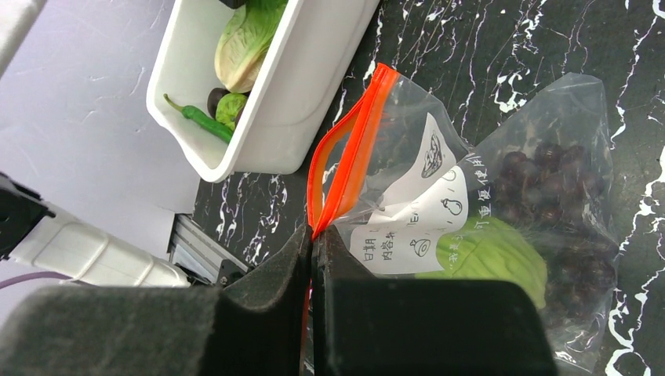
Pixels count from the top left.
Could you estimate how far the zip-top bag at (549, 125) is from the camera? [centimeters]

31.2 cm.

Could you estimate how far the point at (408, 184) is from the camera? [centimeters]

16.2 cm.

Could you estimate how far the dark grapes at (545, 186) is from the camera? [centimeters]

29.5 cm.

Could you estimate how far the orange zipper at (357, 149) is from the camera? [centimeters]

14.6 cm.

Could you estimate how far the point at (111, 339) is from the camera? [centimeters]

3.1 cm.

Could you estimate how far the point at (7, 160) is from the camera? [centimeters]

54.4 cm.

